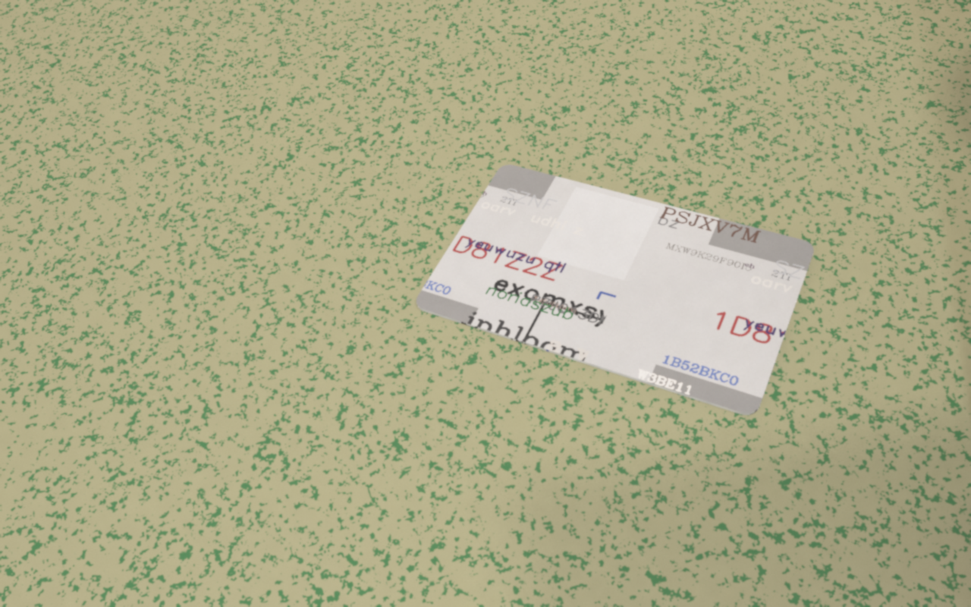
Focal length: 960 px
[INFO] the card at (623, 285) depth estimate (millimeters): 237
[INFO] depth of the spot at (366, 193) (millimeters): 267
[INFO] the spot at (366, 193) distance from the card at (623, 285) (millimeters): 78
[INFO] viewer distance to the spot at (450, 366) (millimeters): 228
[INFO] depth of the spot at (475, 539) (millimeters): 200
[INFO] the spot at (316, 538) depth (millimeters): 204
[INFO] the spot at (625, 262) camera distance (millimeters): 241
